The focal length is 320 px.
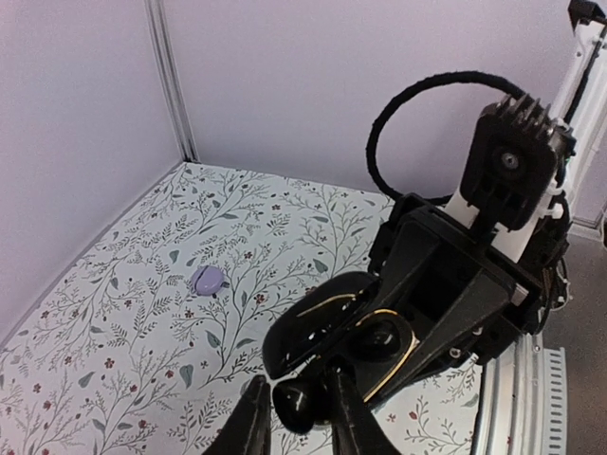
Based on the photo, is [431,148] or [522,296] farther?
[431,148]

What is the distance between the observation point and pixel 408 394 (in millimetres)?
329

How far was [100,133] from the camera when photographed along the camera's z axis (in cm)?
55.8

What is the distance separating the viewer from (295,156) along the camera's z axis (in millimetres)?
720

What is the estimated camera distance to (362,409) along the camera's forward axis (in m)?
0.071

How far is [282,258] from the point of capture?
1.678 feet

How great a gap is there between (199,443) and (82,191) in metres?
0.514

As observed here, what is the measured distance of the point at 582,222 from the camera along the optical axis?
0.508 m

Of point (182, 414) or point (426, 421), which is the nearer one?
point (426, 421)

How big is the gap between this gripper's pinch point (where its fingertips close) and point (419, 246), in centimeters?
8.7

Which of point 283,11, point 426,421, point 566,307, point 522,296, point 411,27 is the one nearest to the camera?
point 522,296

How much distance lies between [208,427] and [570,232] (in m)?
0.710

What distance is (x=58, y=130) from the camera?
465mm

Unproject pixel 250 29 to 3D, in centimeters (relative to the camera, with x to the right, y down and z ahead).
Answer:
(-9.9, -38.6, 56.1)

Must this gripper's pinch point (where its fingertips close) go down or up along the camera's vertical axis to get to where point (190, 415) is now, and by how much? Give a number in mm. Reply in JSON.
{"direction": "down", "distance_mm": 177}

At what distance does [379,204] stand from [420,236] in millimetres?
461

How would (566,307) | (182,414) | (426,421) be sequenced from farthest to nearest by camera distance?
(566,307) > (182,414) > (426,421)

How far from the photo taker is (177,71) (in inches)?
27.07

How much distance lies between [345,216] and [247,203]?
0.194 m

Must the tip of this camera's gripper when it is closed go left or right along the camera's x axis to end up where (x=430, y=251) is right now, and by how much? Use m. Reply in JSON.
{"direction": "right", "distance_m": 0.060}

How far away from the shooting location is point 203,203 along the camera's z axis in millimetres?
640

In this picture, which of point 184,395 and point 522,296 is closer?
point 522,296

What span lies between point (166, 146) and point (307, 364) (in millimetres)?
772

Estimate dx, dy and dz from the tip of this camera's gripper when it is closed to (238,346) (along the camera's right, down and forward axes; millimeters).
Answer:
(-81, 109, 304)

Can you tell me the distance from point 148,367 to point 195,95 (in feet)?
2.000

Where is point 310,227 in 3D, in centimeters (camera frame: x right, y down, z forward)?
(1.7, 0.6, 56.3)

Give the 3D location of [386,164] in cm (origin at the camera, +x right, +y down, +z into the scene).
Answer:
(17.6, -12.1, 64.1)
